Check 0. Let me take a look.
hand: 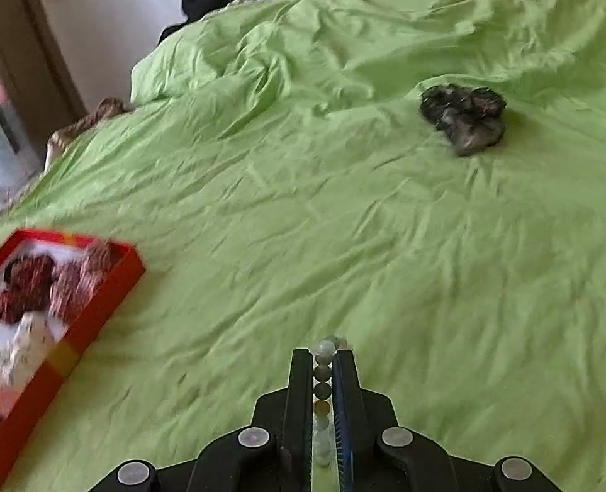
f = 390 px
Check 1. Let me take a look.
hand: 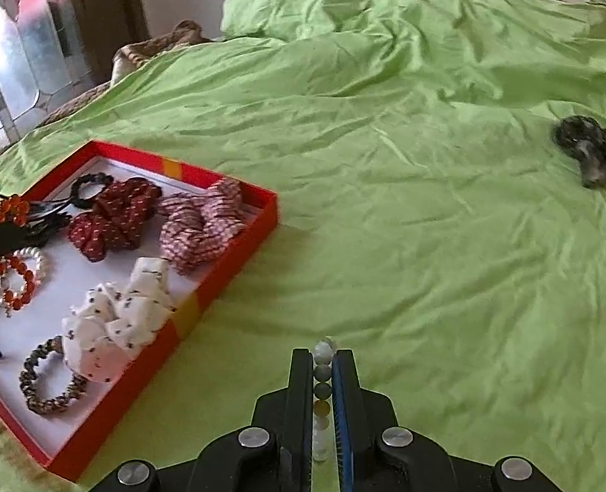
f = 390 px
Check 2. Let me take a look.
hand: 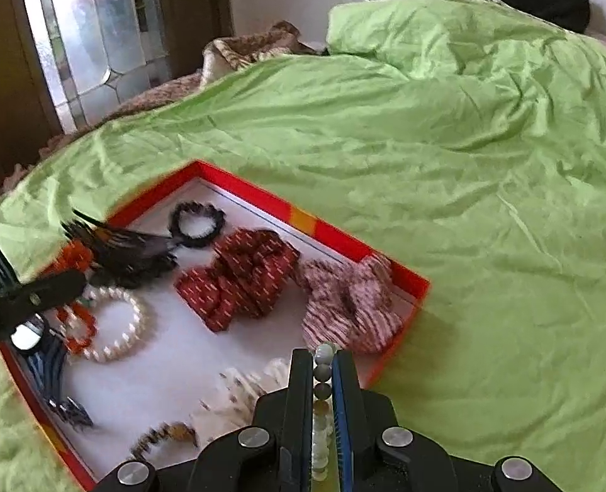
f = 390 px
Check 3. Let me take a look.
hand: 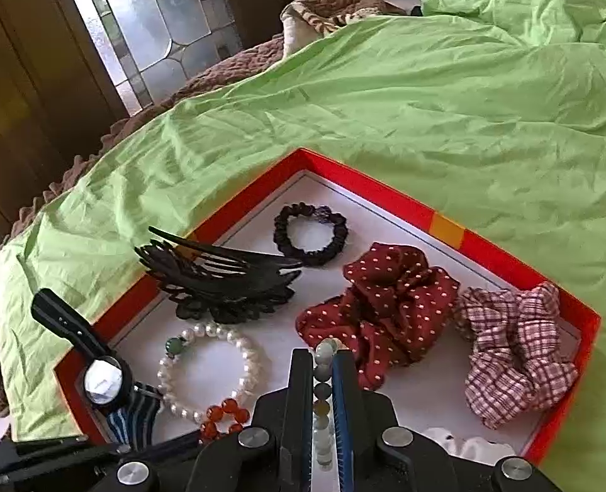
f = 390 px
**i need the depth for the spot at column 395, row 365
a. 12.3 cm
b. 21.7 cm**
b.

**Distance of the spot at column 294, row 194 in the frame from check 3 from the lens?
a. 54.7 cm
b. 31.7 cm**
b.

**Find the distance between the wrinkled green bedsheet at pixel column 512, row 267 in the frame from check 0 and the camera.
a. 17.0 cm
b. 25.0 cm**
b.

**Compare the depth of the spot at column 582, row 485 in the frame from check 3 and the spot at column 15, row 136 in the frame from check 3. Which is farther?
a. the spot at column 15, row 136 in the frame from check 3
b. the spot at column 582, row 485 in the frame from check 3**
a.

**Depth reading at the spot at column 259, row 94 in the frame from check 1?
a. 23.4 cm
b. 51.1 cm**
b.

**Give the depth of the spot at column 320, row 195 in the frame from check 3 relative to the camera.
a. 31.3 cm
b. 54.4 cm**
a.

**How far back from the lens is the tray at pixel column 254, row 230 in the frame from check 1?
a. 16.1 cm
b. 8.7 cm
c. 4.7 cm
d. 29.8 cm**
d.

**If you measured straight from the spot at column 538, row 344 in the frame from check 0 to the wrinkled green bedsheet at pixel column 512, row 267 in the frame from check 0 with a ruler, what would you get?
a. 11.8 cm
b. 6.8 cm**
b.

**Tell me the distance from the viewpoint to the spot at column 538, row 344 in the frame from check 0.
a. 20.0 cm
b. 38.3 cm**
a.

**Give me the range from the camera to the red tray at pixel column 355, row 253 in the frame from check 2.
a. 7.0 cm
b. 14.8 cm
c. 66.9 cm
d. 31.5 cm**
d.

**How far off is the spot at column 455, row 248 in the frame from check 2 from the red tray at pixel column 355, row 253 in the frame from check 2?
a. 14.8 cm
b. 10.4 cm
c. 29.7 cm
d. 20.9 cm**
b.

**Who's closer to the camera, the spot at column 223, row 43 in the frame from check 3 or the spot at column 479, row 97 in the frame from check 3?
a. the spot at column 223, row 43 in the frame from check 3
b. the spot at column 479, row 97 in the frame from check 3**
b.

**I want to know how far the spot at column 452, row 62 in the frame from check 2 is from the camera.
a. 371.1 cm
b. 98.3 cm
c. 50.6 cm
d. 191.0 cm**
c.

